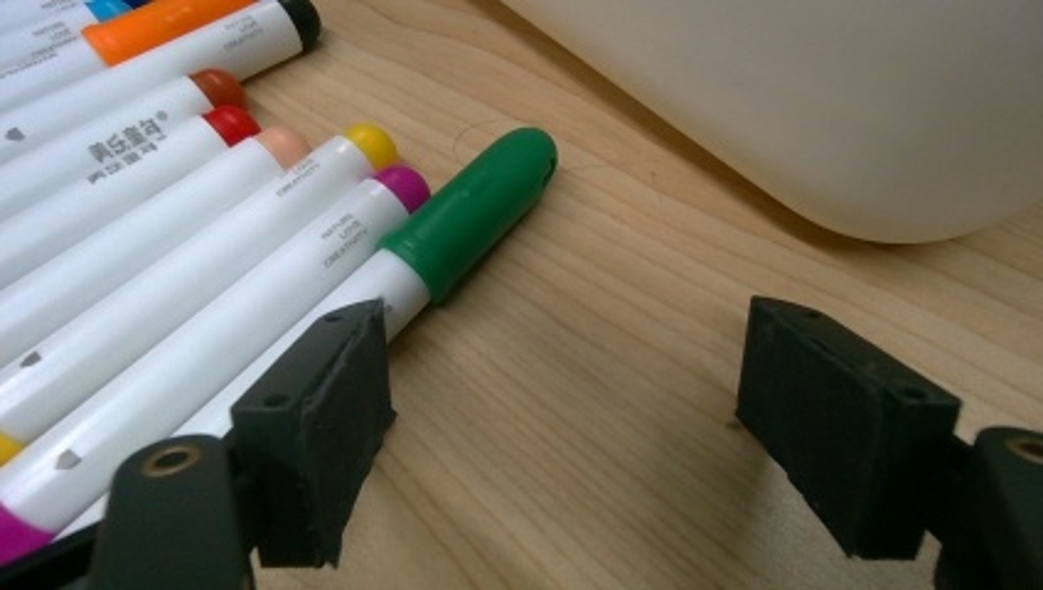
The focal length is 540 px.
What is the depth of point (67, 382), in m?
0.095
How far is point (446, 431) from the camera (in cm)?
10.3
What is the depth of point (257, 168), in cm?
11.9
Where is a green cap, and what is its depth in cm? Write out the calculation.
Pixel: (451, 232)
Edge pixels: (453, 178), (505, 233)
Size in pixels = √((505 − 453)² + (233 − 178)²) = 76 px
True size ≈ 1.6 cm
Distance = focal length × true size ÷ size in pixels = 540 × 1.6 ÷ 76 = 11.4 cm
